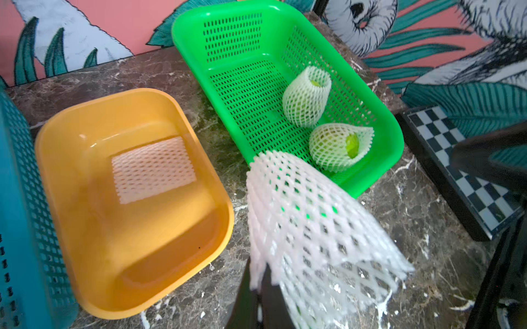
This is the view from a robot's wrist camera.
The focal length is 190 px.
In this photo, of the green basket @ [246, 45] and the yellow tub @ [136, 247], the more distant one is the green basket.
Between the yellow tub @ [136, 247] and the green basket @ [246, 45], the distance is 40 cm.
